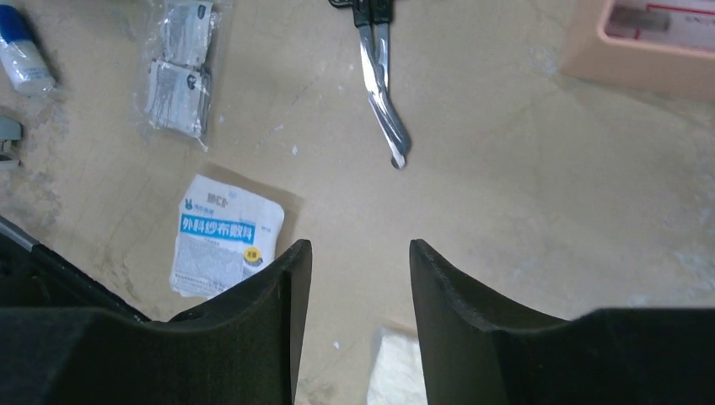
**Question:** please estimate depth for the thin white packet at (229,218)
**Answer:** I'd say 298 mm.

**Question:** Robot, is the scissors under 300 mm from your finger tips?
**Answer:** Yes.

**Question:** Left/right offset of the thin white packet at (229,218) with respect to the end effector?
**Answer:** It's 108 mm left.

